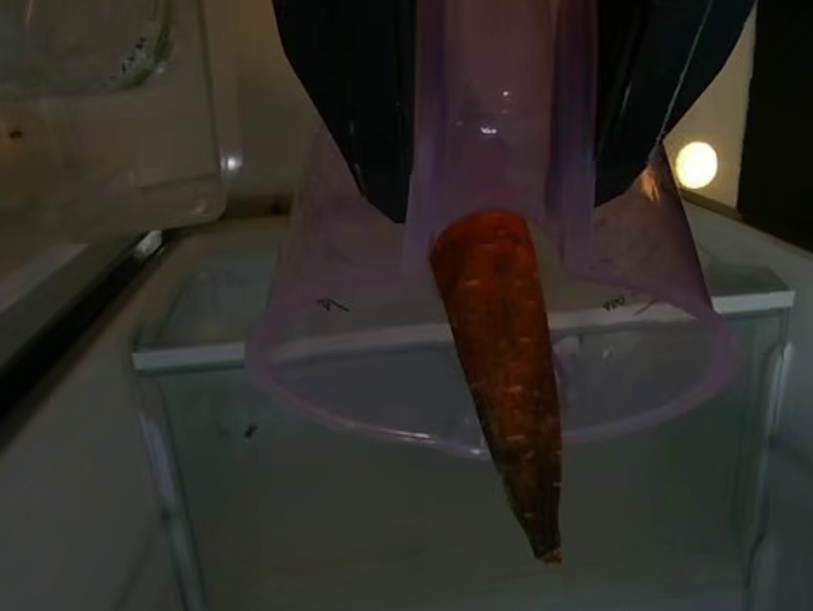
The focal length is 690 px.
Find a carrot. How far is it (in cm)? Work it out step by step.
Pixel: (504, 369)
Edges: (472, 399), (554, 377)
Span in pixels = sqrt((554 - 472)^2 + (399 - 377)^2) = 85 px
Real span ≈ 1.3 cm
Distance = focal length * real span / span in pixels = 690 * 1.3 / 85 = 10.6 cm
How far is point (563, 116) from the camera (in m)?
0.091
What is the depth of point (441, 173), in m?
0.095
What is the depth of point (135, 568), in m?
0.399
